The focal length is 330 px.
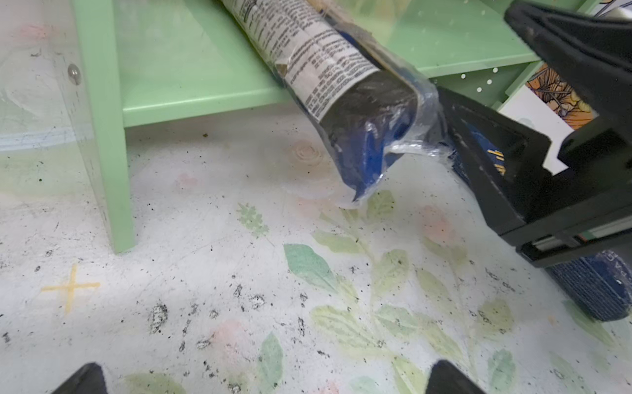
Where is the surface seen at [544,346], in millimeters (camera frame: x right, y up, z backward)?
(198, -124, -327)

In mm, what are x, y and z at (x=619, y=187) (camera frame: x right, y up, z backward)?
(121, 4, -153)

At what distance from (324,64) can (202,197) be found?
0.165 m

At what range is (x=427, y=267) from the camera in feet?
1.083

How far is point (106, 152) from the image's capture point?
14.5cm

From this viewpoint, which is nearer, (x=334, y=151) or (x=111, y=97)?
(x=111, y=97)

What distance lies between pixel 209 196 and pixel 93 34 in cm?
18.2

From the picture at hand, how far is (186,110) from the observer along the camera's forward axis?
0.524ft

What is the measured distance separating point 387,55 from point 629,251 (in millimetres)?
142

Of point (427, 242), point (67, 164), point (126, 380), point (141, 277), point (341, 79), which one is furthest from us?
point (427, 242)

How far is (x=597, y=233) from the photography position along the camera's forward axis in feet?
0.559

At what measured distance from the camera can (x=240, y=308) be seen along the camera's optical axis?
23.5 cm

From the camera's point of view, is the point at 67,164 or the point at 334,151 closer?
the point at 334,151

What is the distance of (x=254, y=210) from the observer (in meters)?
0.290

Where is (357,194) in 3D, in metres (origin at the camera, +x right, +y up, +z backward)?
(0.018, 0.001, -0.164)

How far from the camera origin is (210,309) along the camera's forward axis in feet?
0.742

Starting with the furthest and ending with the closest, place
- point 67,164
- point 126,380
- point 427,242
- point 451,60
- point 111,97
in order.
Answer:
point 427,242 > point 451,60 > point 67,164 > point 126,380 > point 111,97

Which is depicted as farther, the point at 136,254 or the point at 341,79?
the point at 136,254

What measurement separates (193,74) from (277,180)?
16.3 centimetres

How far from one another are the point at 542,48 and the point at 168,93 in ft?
0.537

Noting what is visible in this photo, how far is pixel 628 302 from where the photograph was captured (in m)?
0.353

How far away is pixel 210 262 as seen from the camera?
24.6 cm

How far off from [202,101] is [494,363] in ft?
0.968
